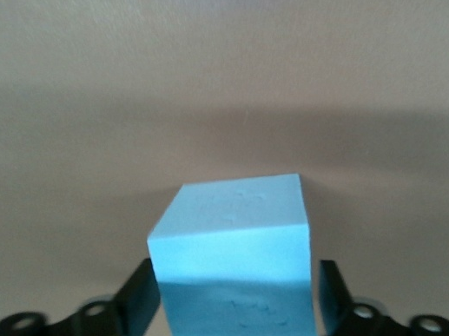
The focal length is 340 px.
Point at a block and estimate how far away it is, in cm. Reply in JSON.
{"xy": [230, 240], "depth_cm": 12.5}
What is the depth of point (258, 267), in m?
0.127
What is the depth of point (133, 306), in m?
0.123
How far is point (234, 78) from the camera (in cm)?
16.9
